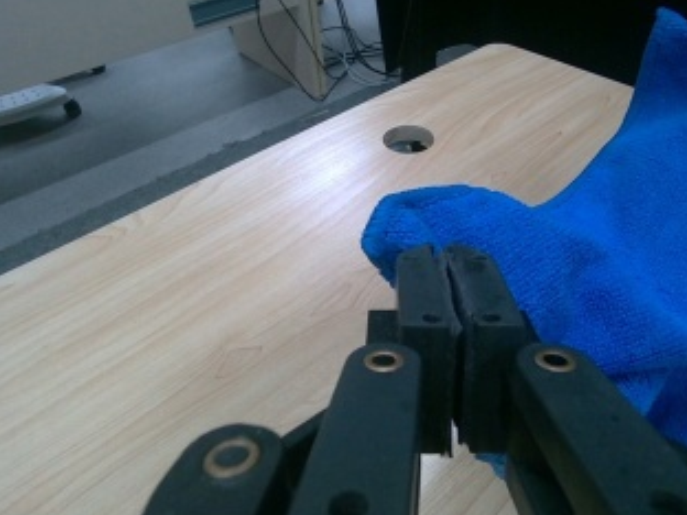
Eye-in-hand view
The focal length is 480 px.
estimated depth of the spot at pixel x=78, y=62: 1.3 m.
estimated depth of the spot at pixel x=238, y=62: 1.9 m.
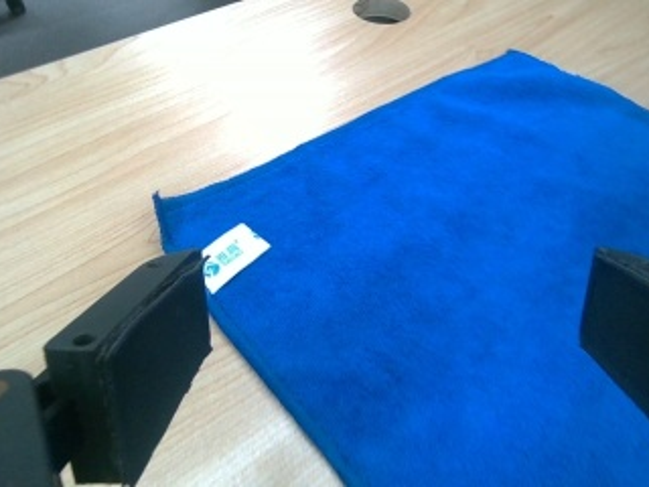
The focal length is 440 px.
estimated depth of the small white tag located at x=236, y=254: 0.2 m.
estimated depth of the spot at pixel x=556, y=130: 0.3 m.
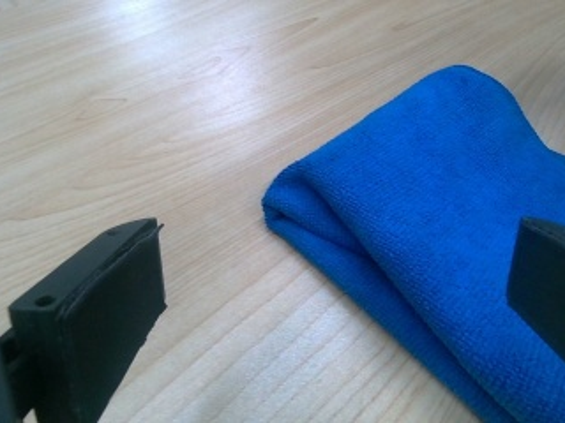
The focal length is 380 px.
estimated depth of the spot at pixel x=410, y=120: 0.2 m.
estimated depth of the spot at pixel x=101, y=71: 0.3 m.
